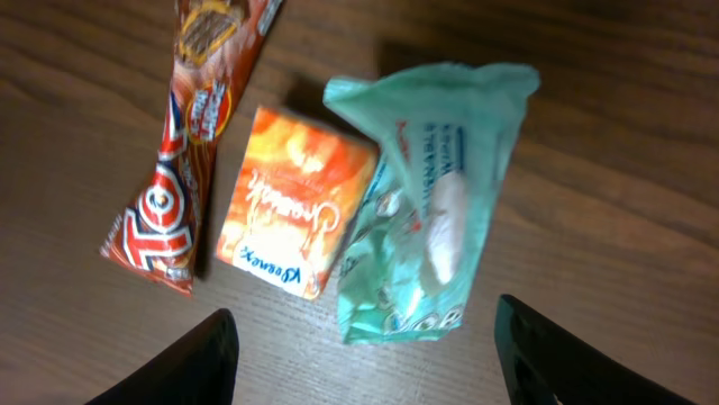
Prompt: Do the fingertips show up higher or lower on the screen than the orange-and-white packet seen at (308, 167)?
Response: lower

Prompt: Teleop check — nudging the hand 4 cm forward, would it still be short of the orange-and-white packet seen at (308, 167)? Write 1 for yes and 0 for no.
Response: 1

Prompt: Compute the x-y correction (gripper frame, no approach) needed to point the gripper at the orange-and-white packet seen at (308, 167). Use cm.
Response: left by 2, up by 2

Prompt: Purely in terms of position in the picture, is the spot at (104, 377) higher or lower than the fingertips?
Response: lower

